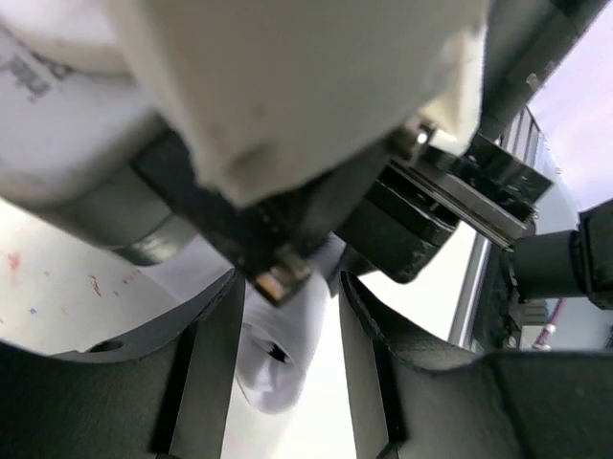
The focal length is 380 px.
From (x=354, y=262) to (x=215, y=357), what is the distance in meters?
0.061

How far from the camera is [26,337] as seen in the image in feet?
0.423

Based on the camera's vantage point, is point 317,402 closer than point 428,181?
No

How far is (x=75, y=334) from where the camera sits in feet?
0.453

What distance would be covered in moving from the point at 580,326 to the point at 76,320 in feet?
2.016

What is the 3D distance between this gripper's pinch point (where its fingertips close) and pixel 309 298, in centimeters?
2.4

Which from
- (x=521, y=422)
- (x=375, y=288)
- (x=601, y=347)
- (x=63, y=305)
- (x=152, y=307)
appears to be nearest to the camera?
(x=521, y=422)

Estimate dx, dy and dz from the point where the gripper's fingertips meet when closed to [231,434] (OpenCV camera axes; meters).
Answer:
(-0.028, 0.075, 0.020)

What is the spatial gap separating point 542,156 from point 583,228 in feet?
0.850

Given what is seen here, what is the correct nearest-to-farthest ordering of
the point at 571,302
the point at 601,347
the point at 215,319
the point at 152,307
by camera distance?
the point at 215,319 → the point at 152,307 → the point at 571,302 → the point at 601,347

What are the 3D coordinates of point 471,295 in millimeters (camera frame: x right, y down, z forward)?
(148, 56, 330)

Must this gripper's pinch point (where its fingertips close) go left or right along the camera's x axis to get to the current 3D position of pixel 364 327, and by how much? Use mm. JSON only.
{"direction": "right", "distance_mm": 20}

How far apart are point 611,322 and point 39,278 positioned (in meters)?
0.803

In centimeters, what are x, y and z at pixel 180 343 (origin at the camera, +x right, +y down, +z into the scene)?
(-2.6, 2.3, 7.7)

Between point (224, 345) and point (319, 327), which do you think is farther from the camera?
point (319, 327)

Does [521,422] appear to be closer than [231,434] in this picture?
Yes

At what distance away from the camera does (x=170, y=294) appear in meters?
0.164

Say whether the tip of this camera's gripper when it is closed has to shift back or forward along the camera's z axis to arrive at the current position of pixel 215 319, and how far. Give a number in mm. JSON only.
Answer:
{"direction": "back", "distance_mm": 47}

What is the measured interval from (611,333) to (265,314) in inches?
27.70

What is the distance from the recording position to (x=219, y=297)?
0.355 feet

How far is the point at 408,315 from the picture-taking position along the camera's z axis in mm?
271

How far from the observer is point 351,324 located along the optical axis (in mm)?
107

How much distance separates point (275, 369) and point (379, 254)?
0.386 ft

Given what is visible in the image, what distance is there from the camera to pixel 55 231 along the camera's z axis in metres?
0.140

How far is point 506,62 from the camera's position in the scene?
0.088 metres

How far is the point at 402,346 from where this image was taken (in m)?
0.075

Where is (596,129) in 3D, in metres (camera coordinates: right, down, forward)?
(0.411, -0.145, 0.523)
